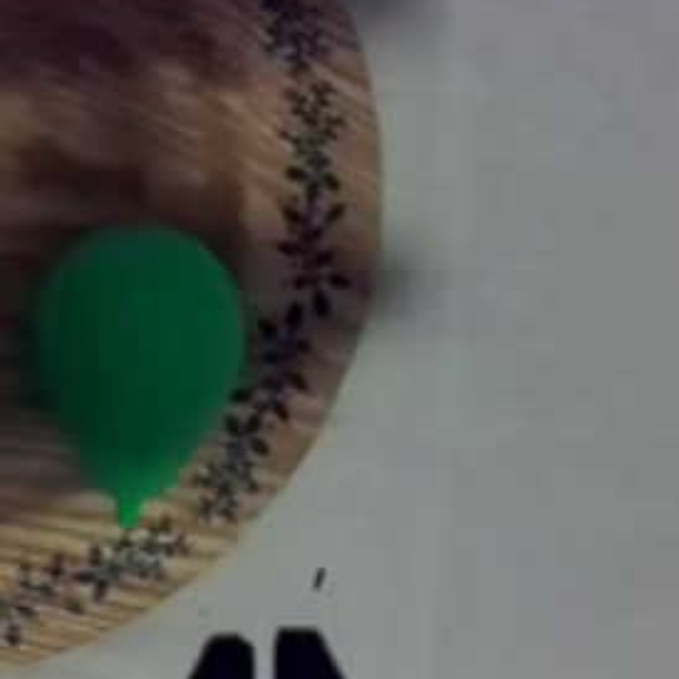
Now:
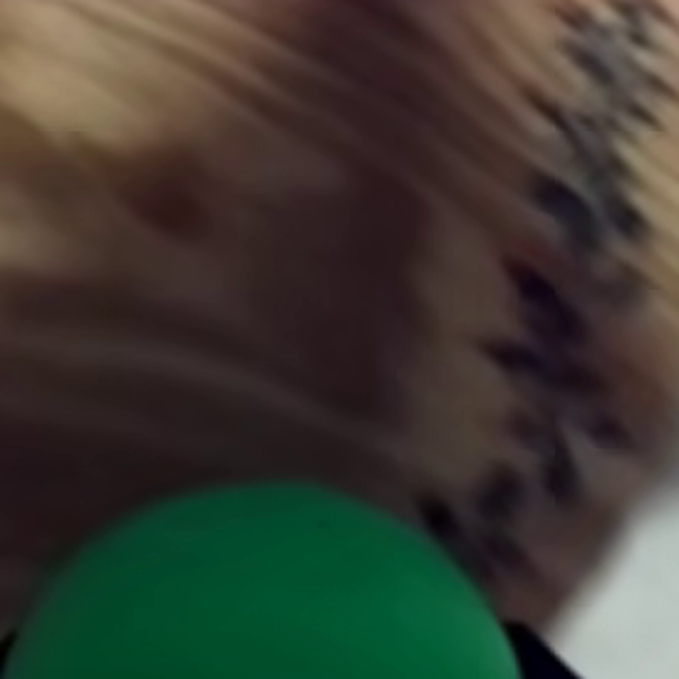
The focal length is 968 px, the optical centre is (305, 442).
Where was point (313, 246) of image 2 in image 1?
[195, 206]
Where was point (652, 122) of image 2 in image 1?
[337, 138]
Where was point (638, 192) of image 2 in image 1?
[335, 170]
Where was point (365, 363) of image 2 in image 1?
[222, 257]
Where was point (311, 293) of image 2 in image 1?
[195, 227]
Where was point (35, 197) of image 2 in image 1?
[76, 191]
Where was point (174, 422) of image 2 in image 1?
hidden
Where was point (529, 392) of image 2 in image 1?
[297, 264]
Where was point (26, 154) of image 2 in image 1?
[71, 172]
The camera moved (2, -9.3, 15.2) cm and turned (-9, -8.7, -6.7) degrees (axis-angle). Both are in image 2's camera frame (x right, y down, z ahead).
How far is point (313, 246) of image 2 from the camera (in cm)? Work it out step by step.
In image 1: (195, 206)
Lens distortion: small
Corrected for the turn = (195, 206) rotated by (9, 8.7, 6.7) degrees = (379, 35)
Shift in y = 35 − 246 = -211 px
Pixels from centre = 35 − 442 = -407 px
Depth = (focal length × move down − pixels from centre × move ahead) ÷ shift = (968 × (-9.3) − (-407) × 15.2) ÷ (-211) = (-9002.4 − (-6186.4)) ÷ (-211) = -2816 ÷ (-211) = 13.3 cm
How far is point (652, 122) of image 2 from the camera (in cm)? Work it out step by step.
In image 1: (337, 138)
Lens distortion: too large to triangulate
Depth by eye ≈ 11.9 cm
